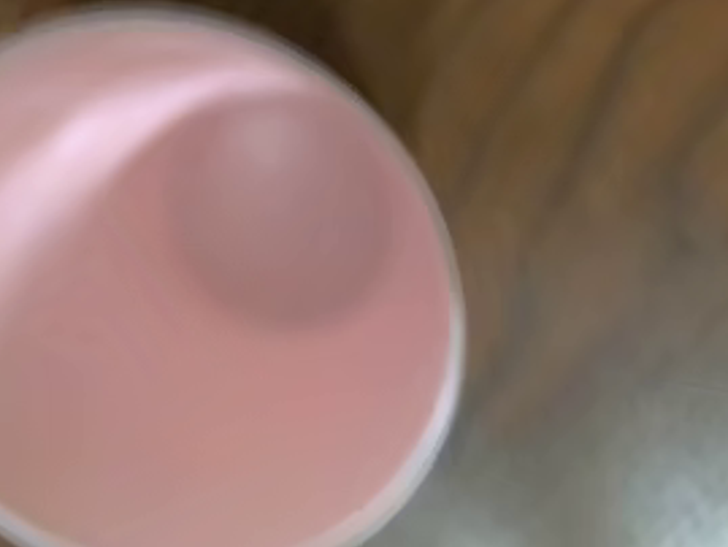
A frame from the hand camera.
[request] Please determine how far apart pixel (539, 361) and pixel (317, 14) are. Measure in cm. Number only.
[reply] 8.8
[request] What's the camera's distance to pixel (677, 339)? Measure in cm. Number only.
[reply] 19.2
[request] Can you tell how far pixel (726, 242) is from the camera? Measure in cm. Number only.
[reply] 18.6
